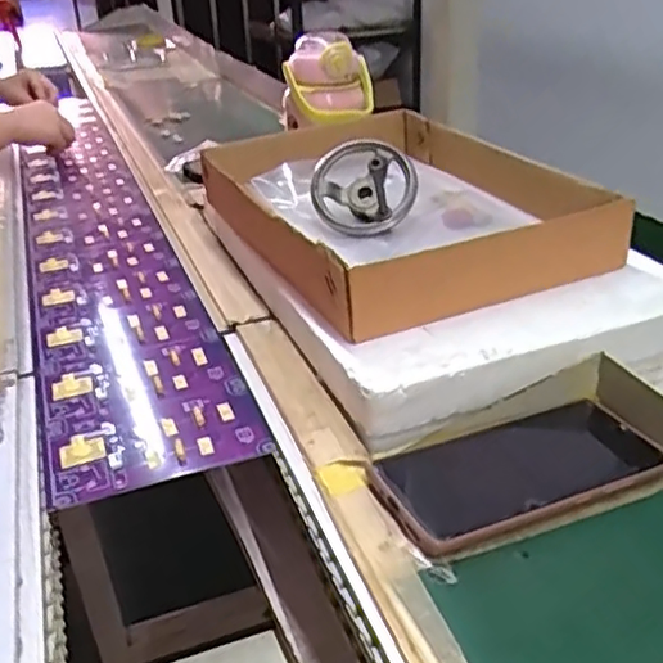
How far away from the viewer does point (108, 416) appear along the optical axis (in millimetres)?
533

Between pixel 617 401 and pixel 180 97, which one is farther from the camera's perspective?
pixel 180 97

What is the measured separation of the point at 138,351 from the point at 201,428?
0.441 feet

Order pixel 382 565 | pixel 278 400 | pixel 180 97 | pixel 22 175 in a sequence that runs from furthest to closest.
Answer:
pixel 180 97
pixel 22 175
pixel 278 400
pixel 382 565

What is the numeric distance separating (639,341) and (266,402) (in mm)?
269

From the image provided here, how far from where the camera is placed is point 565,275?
0.578 m

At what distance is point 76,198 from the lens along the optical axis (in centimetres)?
102.4

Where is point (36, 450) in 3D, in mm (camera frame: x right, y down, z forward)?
(-199, 80, 503)

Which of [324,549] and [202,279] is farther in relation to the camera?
[202,279]

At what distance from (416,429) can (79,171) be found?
88.1 cm

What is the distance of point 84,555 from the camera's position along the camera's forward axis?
518mm

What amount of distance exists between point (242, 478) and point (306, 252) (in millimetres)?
189

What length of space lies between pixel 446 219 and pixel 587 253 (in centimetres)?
14.9

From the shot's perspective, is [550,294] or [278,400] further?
[550,294]

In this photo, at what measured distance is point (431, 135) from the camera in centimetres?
80.8

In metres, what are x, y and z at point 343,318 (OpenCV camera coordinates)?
(0.008, -0.009, 0.513)

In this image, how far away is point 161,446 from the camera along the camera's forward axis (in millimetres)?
497

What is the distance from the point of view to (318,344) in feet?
1.836

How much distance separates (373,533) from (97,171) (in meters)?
0.918

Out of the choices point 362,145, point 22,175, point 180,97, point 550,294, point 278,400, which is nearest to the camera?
point 278,400

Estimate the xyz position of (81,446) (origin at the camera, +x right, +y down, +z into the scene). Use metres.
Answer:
(-0.168, 0.077, 0.502)

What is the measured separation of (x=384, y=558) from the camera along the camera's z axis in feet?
1.262

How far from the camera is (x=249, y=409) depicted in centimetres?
53.3
